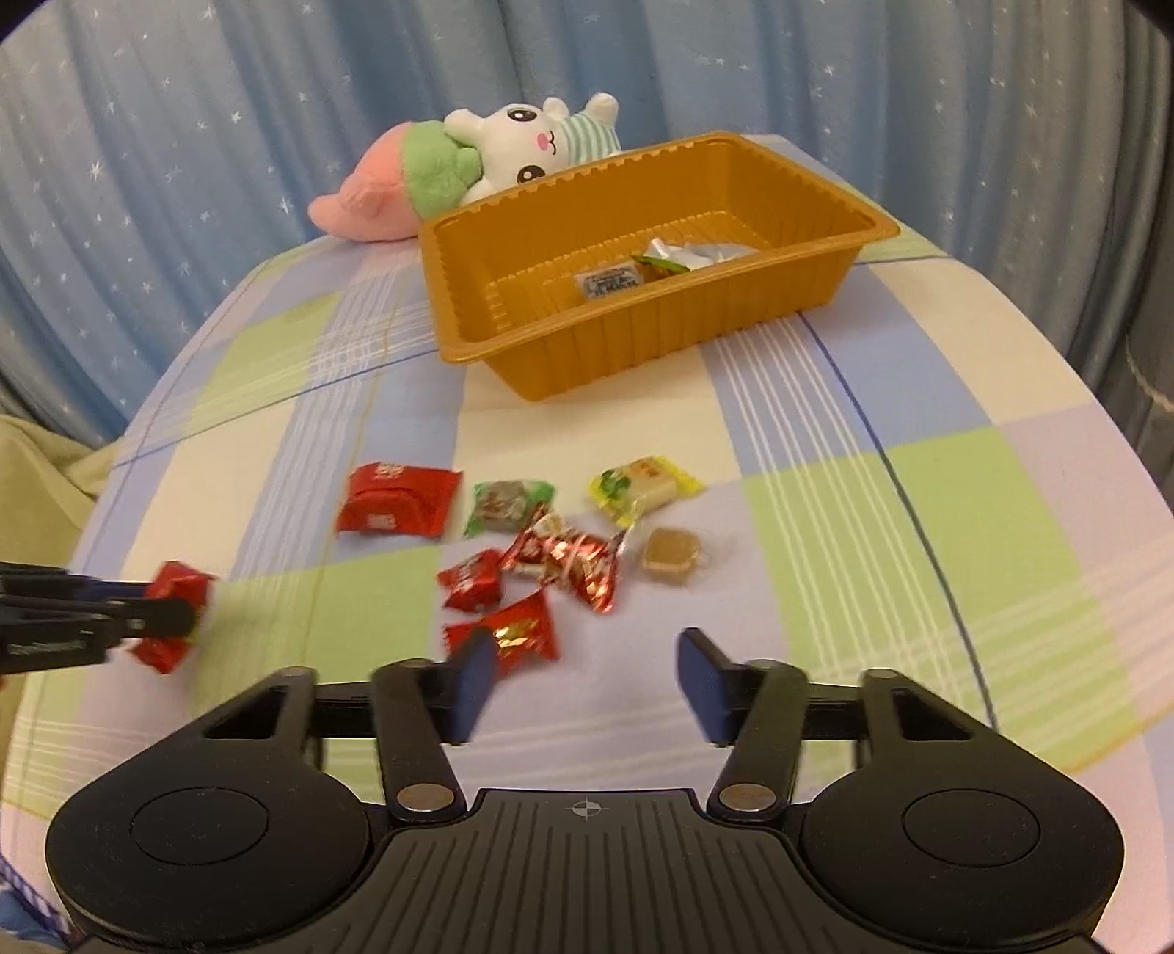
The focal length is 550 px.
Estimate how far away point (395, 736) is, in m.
0.069
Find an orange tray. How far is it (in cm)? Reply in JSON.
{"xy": [734, 316], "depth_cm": 30.0}
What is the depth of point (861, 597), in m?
0.199
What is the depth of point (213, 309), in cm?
80.4
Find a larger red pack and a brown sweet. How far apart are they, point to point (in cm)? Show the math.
Larger red pack: pixel (397, 501), depth ≈ 26.1 cm
Brown sweet: pixel (670, 556), depth ≈ 22.0 cm
Offset in the image plane ≈ 12.8 cm
Depth offset = 26.1 − 22.0 = 4.1 cm
Straight-line distance = √(offset in the image plane² + depth offset²) = √(12.8² + 4.1²) = 13.4 cm
